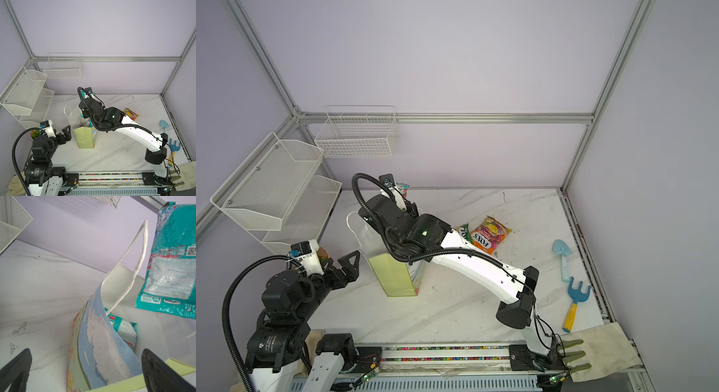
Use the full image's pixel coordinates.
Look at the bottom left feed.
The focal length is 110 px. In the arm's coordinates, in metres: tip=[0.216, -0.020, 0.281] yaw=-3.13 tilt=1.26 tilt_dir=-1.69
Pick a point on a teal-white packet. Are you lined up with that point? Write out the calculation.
Teal-white packet: pixel (188, 263)
Spot straight below the gripper: (45, 388)
Offset right in the image ≈ 0.126 m
Offset up in the image ≈ 0.107 m
Image right, in the arm's axes = (cos(yaw), sin(yaw)) = (cos(-3.13), sin(-3.13)) = (-1.000, -0.012)
Image up, in the arm's axes = (-sin(yaw), cos(yaw)) = (0.012, -1.000)
Move = offset right · image right + offset up · image up = 0.126 · (-1.000, -0.012) + 0.107 · (0.012, -1.000) = (-0.125, -0.109) m
New position = tip + move = (0.216, -0.020) + (-0.125, -0.109) = (0.091, -0.129) m
Distance to move = √((-0.125)² + (-0.109)²) = 0.166 m
Lined up (within 0.02 m)? 0.166 ≥ 0.02, so no
